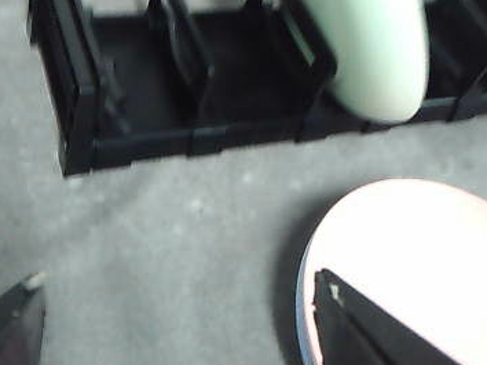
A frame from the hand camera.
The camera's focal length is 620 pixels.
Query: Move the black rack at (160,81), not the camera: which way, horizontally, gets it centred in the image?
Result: Right
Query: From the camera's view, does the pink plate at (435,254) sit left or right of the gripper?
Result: Right
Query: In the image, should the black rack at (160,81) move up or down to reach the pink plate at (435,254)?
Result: Down
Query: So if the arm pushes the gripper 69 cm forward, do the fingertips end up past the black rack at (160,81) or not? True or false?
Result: True
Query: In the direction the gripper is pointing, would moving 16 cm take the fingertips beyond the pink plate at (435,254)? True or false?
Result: False
